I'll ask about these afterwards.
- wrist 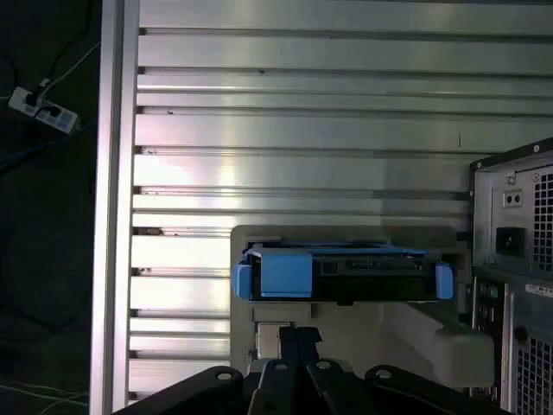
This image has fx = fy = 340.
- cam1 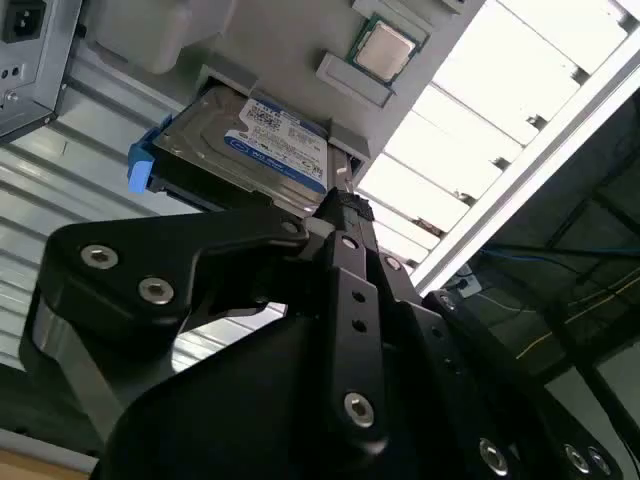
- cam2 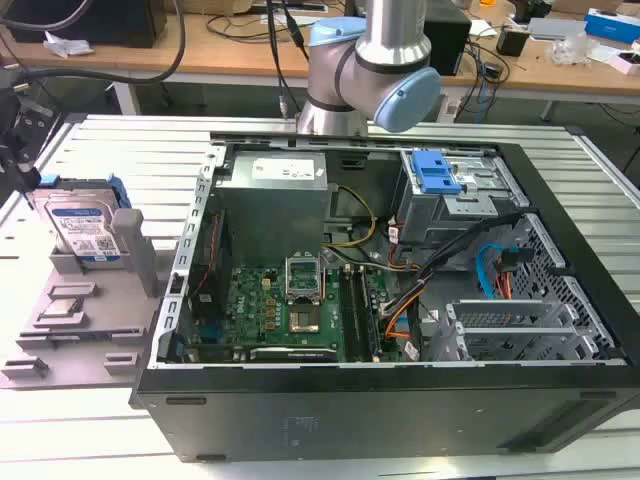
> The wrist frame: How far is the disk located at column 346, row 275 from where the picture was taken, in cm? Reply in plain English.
17.9cm, roughly.
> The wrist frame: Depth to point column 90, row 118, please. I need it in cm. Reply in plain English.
Somewhere near 117.4cm.
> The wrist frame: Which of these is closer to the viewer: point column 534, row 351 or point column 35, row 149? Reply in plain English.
Point column 534, row 351 is in front.
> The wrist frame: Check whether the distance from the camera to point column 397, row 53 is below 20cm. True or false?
false
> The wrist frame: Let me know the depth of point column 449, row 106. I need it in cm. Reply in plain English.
It's roughly 34.0cm from the lens.
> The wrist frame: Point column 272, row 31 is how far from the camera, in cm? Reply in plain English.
Depth: 34.4cm.
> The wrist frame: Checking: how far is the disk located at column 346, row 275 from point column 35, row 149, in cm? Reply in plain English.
That's roughly 130.5cm.
